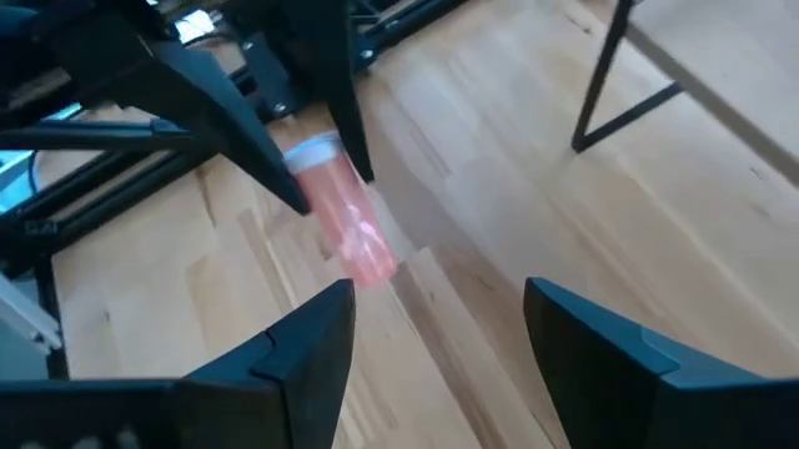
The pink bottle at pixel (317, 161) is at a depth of 16.5 centimetres.
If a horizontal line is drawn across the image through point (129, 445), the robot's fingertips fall above it.
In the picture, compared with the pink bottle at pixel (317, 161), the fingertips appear lower.
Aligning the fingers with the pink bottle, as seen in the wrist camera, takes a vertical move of 2.2 centimetres up.
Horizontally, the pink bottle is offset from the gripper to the left.
